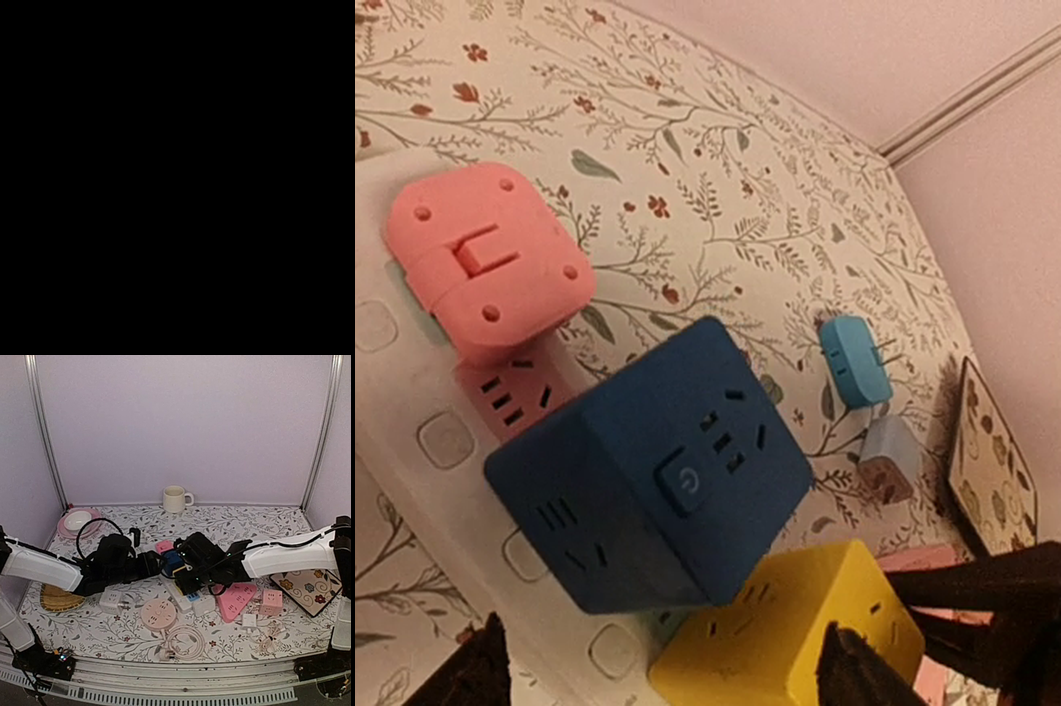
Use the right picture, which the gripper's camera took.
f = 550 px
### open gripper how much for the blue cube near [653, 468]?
That'd be about 8.0 cm.

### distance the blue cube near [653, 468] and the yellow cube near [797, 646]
Approximately 6.3 cm.

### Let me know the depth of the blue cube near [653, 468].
Around 12.0 cm.

